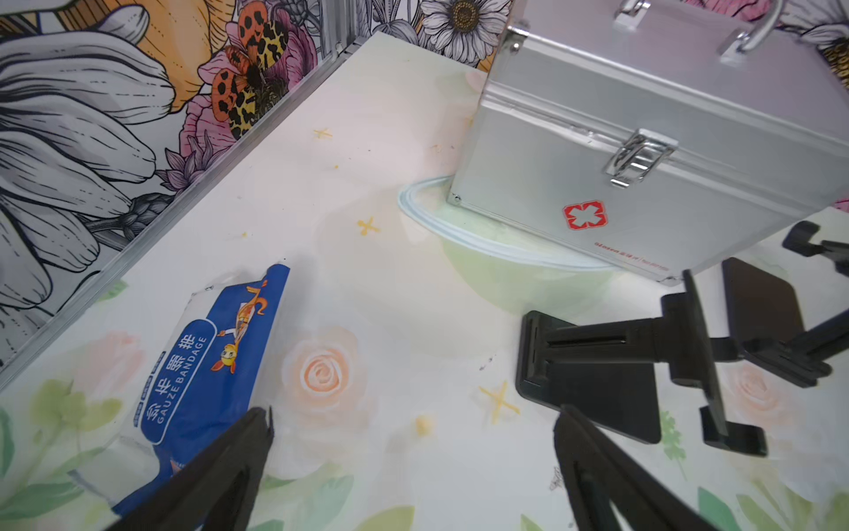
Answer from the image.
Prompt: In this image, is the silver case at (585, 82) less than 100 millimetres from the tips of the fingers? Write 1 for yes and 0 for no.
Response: 0

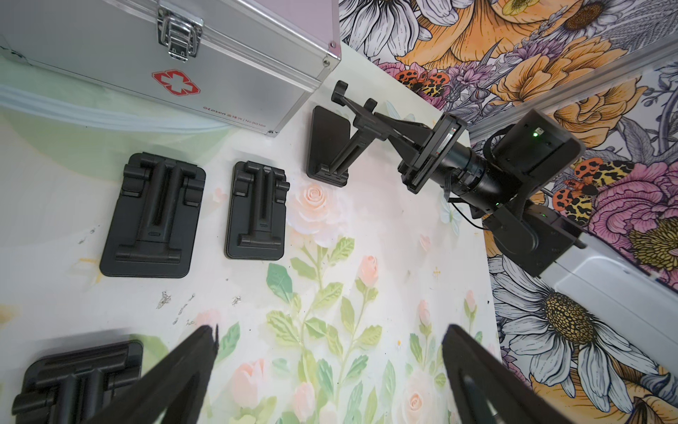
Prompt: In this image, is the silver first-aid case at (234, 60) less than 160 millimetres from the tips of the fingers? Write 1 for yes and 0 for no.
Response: 0

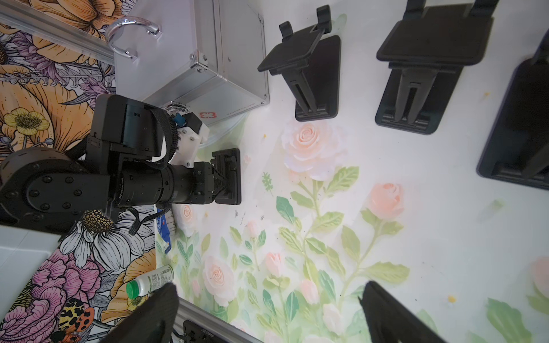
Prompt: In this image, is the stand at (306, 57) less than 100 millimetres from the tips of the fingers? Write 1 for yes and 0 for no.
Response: 0

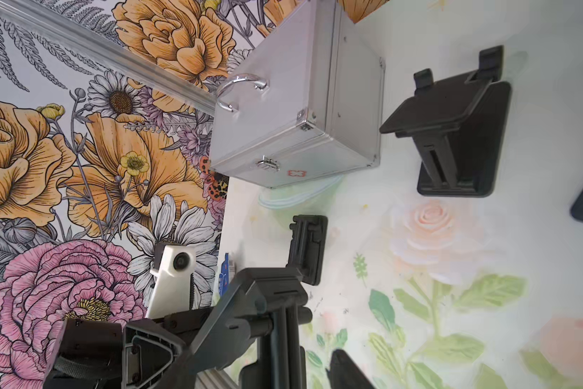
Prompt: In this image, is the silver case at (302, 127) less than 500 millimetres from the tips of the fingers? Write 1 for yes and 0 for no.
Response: 1

